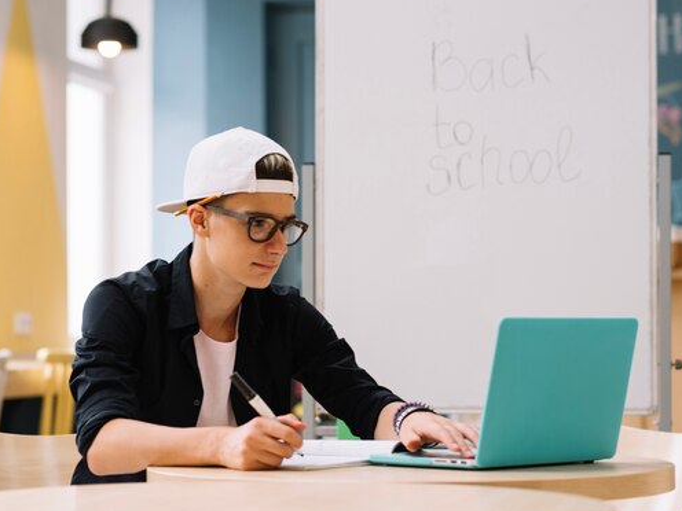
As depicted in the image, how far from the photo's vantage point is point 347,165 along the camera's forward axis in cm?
334

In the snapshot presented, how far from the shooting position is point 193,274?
214 centimetres

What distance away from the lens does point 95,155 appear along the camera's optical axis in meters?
7.56

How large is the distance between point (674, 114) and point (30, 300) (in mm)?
3221

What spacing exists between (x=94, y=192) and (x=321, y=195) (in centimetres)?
444

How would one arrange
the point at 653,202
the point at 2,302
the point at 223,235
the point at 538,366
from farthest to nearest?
the point at 2,302
the point at 653,202
the point at 223,235
the point at 538,366

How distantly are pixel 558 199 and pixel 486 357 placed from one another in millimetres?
410

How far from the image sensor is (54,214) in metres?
6.42

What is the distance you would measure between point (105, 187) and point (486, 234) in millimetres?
4620

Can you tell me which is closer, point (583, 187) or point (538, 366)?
point (538, 366)

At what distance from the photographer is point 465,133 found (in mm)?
3342

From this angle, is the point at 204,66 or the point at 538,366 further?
the point at 204,66

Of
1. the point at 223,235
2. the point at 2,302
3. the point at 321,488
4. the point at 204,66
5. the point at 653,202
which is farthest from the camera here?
the point at 204,66

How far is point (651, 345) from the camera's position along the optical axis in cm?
325

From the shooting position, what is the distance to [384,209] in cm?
334

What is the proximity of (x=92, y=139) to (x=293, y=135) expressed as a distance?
3.54 ft

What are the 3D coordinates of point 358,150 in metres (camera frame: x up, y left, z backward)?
(0.25, -0.04, -3.34)

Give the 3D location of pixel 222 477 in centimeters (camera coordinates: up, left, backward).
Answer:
(-25, 13, -156)

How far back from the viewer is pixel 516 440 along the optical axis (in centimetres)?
168

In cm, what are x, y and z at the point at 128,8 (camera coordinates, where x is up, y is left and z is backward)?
(136, 117, -771)

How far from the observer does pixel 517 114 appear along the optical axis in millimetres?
3337

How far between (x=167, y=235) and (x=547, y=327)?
618cm
